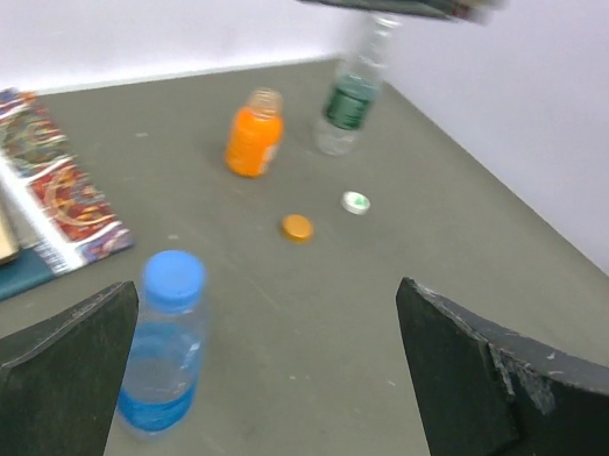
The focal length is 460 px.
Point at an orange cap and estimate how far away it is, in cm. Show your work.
Location: (297, 227)
Opposite edges: (281, 228), (312, 228)
Span in the image = 312 - 281 = 31 px
Real span: about 4.2 cm
Distance from the camera = focal length * real span / span in the image = 460 * 4.2 / 31 = 62.3 cm
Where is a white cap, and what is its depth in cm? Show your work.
Location: (356, 202)
Opposite edges: (341, 198), (370, 208)
Span in the image = sqrt((370 - 341)^2 + (208 - 198)^2) = 31 px
Real span: about 4.3 cm
Distance from the camera = focal length * real span / span in the image = 460 * 4.3 / 31 = 63.8 cm
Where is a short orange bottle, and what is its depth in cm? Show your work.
Location: (254, 133)
Opposite edges: (247, 177), (265, 88)
Span in the image = sqrt((265 - 247)^2 + (177 - 88)^2) = 91 px
Real span: about 12.0 cm
Distance from the camera = focal length * real span / span in the image = 460 * 12.0 / 91 = 60.7 cm
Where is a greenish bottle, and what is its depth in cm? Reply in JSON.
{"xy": [349, 93], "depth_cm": 62.9}
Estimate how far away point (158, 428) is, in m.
0.352
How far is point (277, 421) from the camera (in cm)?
43.1
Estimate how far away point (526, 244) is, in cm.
70.1
